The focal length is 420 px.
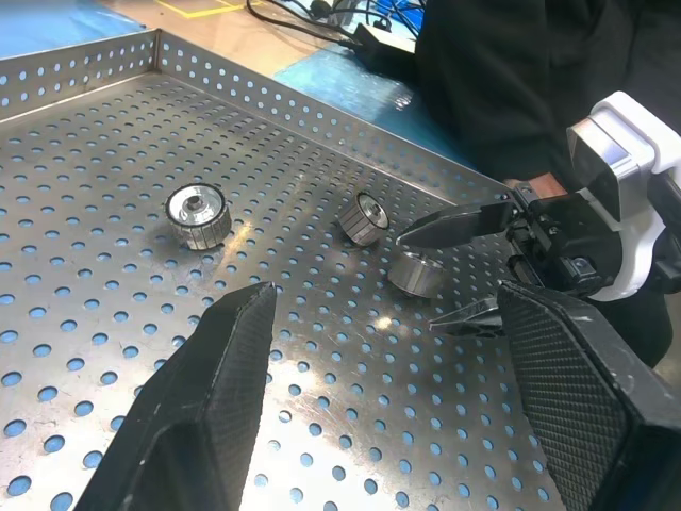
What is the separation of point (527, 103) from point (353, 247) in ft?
1.007

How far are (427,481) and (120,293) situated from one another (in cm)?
16.6

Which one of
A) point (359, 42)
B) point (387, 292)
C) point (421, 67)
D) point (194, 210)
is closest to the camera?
point (194, 210)

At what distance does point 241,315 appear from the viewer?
0.082 metres

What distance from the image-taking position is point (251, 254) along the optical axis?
25.4cm

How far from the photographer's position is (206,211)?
232 millimetres

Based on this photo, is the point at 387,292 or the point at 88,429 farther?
the point at 387,292

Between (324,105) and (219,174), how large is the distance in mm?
142

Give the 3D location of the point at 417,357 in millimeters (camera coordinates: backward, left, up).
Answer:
(-237, -42, -56)

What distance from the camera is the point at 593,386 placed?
0.066m

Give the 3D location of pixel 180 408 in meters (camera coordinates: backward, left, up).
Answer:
(-0.061, 0.024, -0.022)

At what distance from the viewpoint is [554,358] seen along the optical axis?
0.253 ft

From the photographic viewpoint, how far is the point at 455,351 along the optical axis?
252 mm

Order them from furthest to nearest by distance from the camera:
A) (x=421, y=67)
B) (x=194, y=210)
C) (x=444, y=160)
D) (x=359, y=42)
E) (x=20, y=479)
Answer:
(x=359, y=42)
(x=421, y=67)
(x=444, y=160)
(x=194, y=210)
(x=20, y=479)

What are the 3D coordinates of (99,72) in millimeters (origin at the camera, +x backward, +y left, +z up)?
(-338, 200, 153)

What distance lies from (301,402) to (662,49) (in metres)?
0.513

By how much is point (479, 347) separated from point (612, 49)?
0.388 m

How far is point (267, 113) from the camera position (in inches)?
16.01

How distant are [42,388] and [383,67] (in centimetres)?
68.8

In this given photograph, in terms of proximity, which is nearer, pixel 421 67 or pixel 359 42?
pixel 421 67

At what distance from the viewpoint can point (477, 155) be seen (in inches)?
20.77

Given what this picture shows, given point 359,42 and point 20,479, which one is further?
point 359,42

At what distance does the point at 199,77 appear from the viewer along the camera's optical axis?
0.403 m
